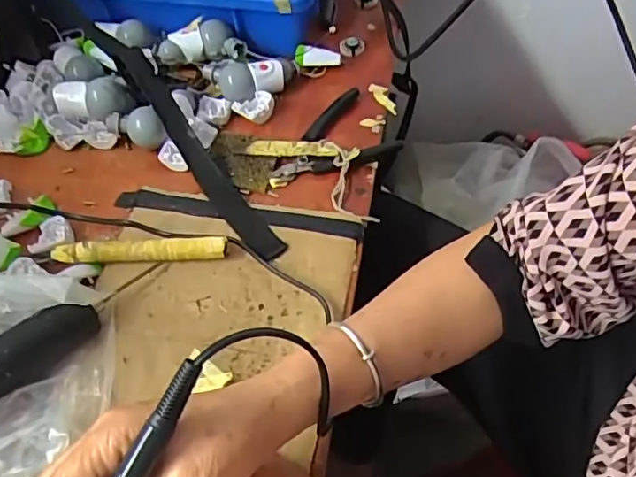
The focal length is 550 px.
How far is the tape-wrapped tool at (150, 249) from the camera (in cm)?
42.8
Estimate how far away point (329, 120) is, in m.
0.492
